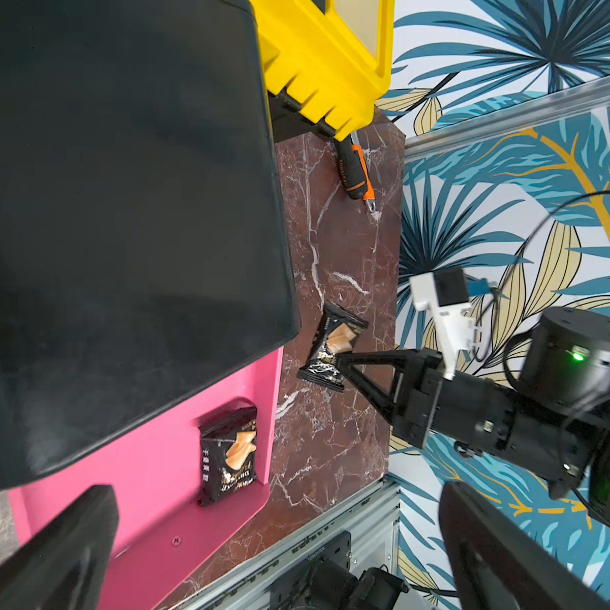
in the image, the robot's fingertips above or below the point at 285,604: Above.
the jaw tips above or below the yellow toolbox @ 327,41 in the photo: Below.
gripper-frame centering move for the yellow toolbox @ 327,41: 3.9 centimetres right, 13.8 centimetres up.
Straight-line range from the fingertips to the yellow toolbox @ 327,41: 29.5 centimetres.
